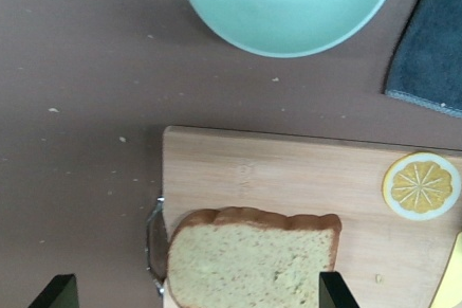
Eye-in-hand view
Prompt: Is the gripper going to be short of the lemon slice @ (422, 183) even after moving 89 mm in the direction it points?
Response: Yes.

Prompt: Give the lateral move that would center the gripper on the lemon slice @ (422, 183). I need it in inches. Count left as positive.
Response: -6.5

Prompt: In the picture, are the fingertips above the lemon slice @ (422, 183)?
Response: No.

